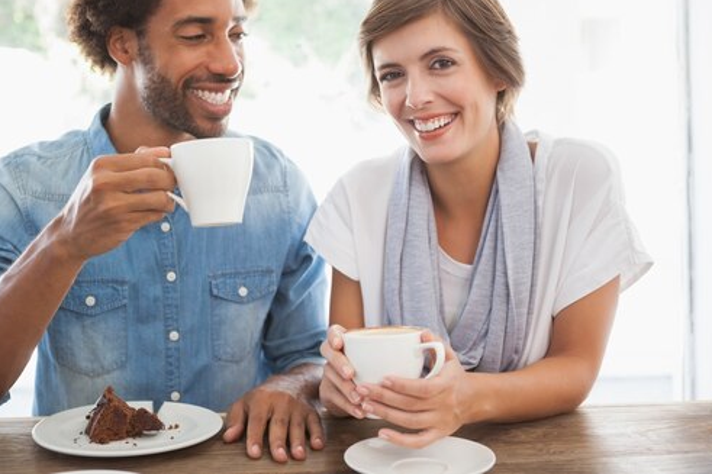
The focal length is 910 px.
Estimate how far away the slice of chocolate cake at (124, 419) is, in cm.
129.2
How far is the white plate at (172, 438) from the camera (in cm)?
130.4
